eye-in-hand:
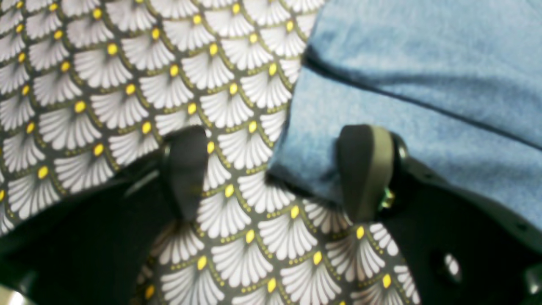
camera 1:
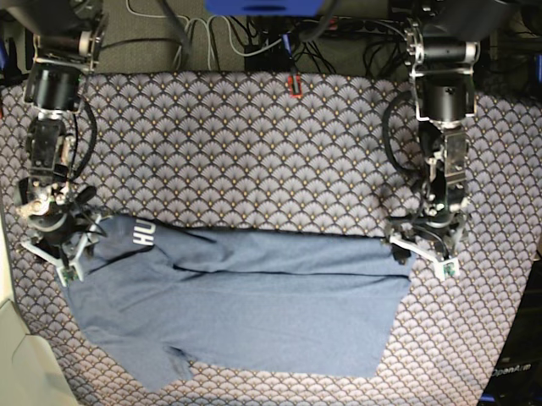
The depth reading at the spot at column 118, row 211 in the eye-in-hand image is 6 centimetres.
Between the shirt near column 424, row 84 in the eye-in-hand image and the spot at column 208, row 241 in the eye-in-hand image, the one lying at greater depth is the shirt near column 424, row 84 in the eye-in-hand image.
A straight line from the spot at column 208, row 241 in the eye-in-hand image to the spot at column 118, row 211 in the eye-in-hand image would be 7 centimetres long.
